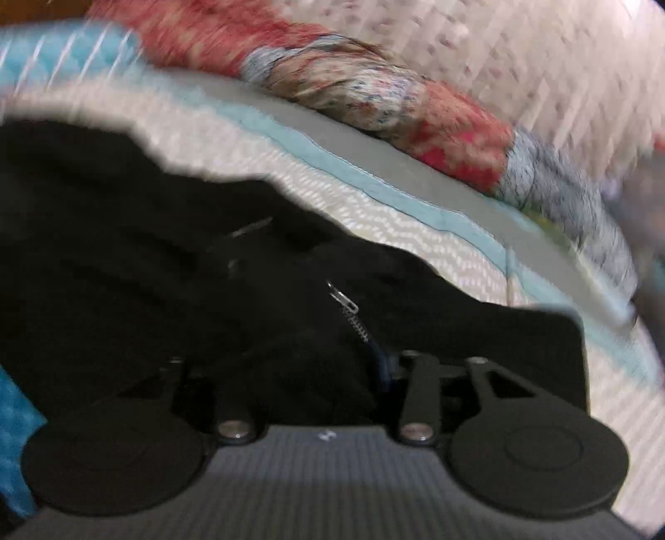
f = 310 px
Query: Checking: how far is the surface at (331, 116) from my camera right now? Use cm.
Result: 72.1 cm.
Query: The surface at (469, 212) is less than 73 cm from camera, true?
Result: Yes.
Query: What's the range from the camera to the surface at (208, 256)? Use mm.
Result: 172 mm.
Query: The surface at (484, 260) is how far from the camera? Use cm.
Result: 38.5 cm.
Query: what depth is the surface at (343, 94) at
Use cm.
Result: 66.6 cm.
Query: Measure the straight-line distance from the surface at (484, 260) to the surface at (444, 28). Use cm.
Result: 114.4 cm.
